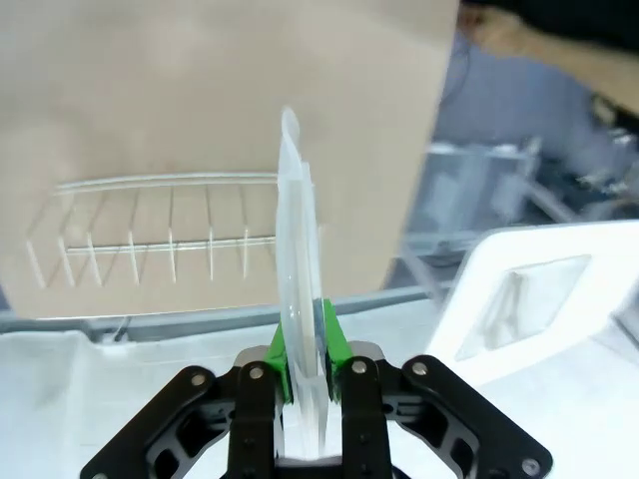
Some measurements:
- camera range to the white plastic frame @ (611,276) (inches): 36.8
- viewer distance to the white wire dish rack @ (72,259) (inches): 15.3
